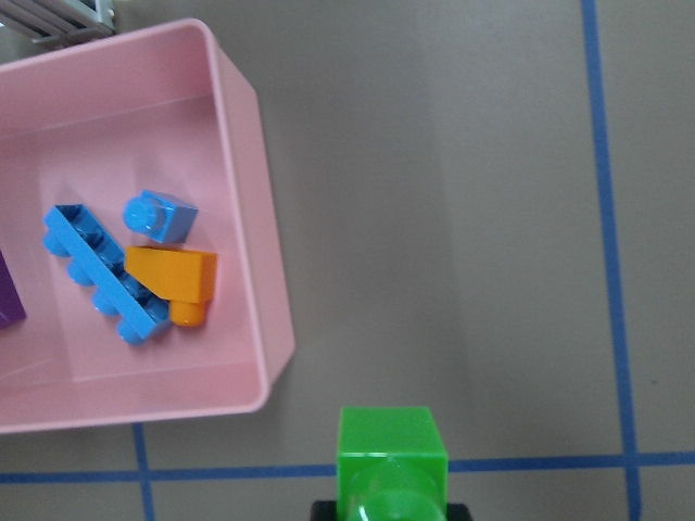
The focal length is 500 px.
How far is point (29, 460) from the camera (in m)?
0.45
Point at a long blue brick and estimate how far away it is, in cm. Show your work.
Position in the image: (76, 236)
Edges: (51, 209), (155, 333)
Apparent size = sqrt((155 - 51)**2 + (333 - 209)**2) = 162 px
Physical size ~ 13.0 cm
Distance from the camera = focal length * physical size / apparent size = 500 * 13.0 / 162 = 40.1 cm
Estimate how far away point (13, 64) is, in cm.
32.6
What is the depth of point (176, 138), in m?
0.42
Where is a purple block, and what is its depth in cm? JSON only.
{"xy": [11, 306], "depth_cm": 43.6}
